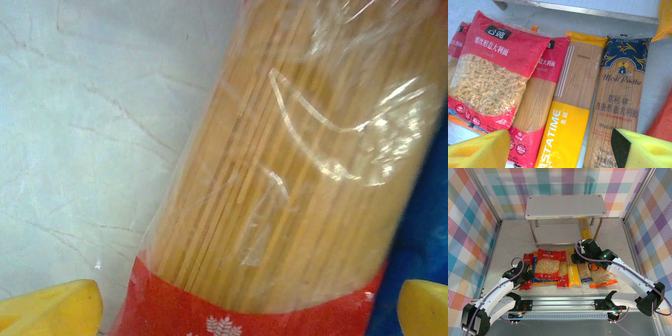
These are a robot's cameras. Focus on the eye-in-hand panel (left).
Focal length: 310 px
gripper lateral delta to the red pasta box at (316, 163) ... Right by 0.020 m
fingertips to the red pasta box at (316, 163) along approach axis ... 0.019 m
